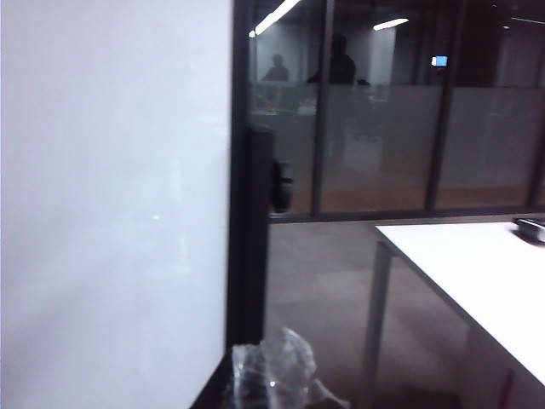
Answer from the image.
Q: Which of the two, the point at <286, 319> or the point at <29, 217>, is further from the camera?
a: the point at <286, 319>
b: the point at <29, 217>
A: a
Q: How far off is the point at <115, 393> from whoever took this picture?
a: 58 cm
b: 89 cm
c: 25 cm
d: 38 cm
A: d
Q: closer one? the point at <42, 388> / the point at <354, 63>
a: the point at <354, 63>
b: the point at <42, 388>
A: b
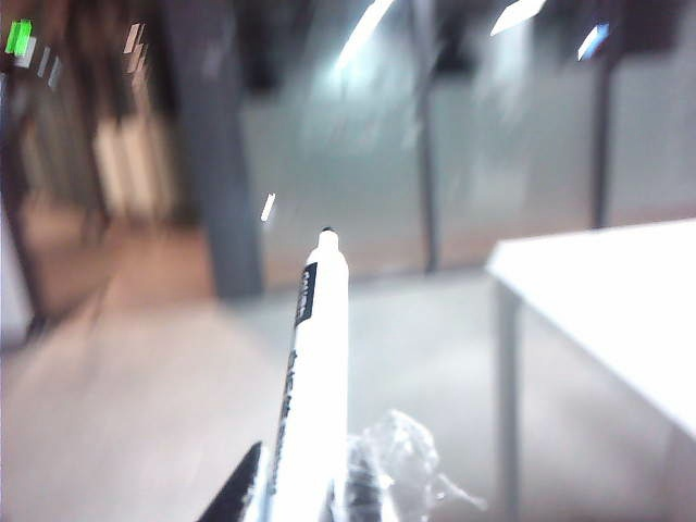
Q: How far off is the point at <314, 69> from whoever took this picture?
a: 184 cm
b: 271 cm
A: b
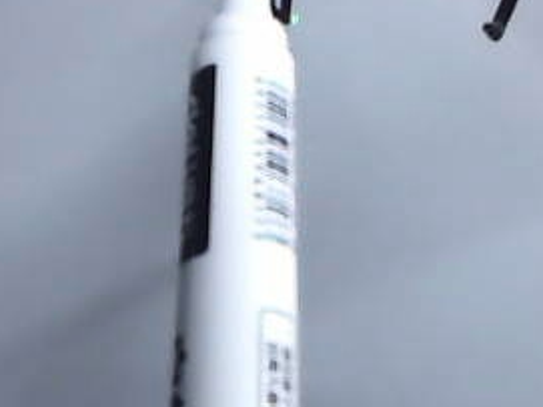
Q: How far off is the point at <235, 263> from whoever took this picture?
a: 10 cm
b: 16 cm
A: a
